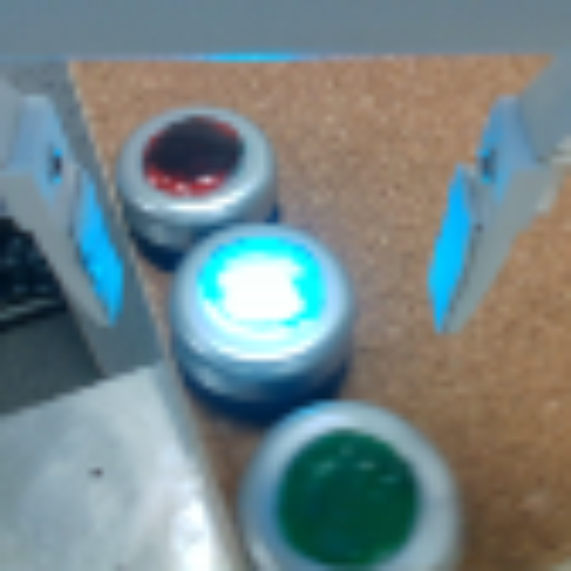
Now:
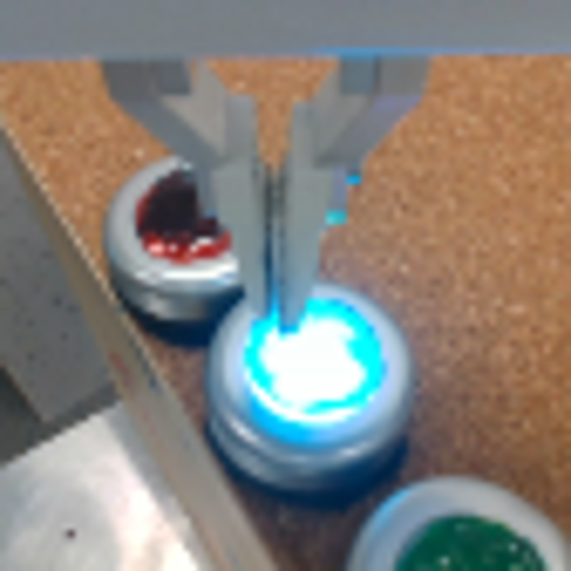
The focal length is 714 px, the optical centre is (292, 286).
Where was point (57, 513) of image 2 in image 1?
[88, 448]
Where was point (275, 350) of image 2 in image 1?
[227, 274]
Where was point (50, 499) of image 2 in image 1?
[84, 435]
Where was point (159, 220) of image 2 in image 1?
[166, 159]
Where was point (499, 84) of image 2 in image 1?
[519, 91]
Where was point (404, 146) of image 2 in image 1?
[414, 134]
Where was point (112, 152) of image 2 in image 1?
[154, 105]
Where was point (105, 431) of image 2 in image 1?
[144, 383]
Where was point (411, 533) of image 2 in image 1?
[303, 439]
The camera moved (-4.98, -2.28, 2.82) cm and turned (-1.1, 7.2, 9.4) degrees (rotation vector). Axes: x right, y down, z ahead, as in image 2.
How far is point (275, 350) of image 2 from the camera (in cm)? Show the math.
In image 1: (227, 274)
Lens distortion: small
Without the rotation = (227, 274) rotated by (1.1, -7.2, -9.4) degrees = (133, 278)
Parallax in x = 133 − 275 = -142 px
Pixels from centre = 133 − 292 = -159 px
Depth = (focal length × move right − pixels from centre × move ahead) ÷ parallax = (714 × (-4.98) − (-159) × 2.82) ÷ (-142) = (-3555.72 − (-448.38)) ÷ (-142) = -3107.34 ÷ (-142) = 21.9 cm
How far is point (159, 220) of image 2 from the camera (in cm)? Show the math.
In image 1: (166, 159)
Lens distortion: small
Without the rotation = (166, 159) rotated by (1.1, -7.2, -9.4) degrees = (49, 171)
Parallax in x = 49 − 159 = -110 px
Pixels from centre = 49 − 292 = -243 px
Depth = (focal length × move right − pixels from centre × move ahead) ÷ parallax = (714 × (-4.98) − (-243) × 2.82) ÷ (-110) = (-3555.72 − (-685.26)) ÷ (-110) = -2870.46 ÷ (-110) = 26.1 cm
